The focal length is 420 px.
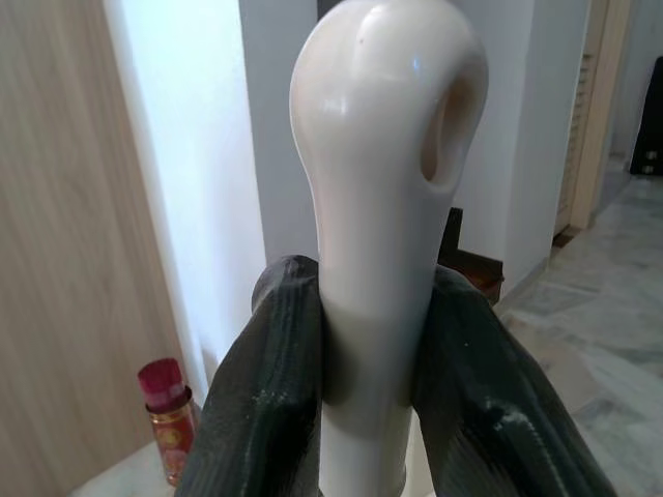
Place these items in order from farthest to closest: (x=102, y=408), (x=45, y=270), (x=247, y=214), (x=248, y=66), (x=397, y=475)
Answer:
1. (x=102, y=408)
2. (x=45, y=270)
3. (x=247, y=214)
4. (x=248, y=66)
5. (x=397, y=475)

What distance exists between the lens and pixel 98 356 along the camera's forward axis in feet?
3.22

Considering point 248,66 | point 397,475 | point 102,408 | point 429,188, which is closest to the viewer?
point 429,188

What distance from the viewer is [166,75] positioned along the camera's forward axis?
743 mm

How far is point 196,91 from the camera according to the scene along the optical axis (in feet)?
2.25

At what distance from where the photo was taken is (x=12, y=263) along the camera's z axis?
32.17 inches

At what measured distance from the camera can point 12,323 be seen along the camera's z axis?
0.84 m

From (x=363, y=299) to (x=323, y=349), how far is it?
0.01 metres

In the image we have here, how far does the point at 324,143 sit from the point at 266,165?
0.60 meters

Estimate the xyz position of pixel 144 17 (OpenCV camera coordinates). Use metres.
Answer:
(-0.336, -0.399, 0.740)

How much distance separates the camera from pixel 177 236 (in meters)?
0.91

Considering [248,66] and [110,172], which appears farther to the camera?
[110,172]

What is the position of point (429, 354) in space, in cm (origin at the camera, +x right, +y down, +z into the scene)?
(1.6, 1.9, 7.1)

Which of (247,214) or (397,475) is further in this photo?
(247,214)

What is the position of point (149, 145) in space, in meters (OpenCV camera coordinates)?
(-0.385, -0.205, 0.871)

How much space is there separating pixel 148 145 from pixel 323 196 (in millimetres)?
920

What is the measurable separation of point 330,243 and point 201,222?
2.598 feet

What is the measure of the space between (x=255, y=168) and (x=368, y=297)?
0.59 m

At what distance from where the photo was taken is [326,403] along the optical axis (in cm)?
8.1

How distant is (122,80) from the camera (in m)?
0.86

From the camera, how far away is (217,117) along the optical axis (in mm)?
662

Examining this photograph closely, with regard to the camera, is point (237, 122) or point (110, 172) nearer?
point (237, 122)

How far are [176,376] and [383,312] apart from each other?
39.51 inches
